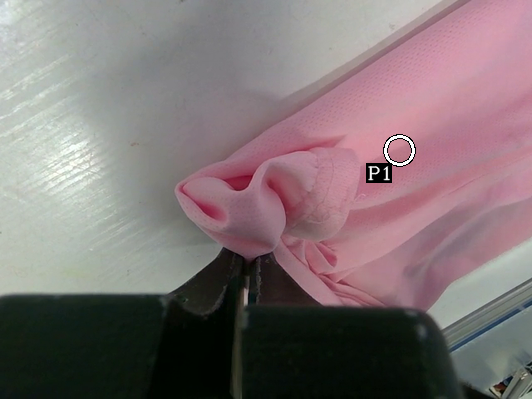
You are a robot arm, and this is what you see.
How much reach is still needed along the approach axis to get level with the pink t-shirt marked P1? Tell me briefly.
Looks like 3.2 cm.

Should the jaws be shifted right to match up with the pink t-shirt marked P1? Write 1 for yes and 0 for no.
1

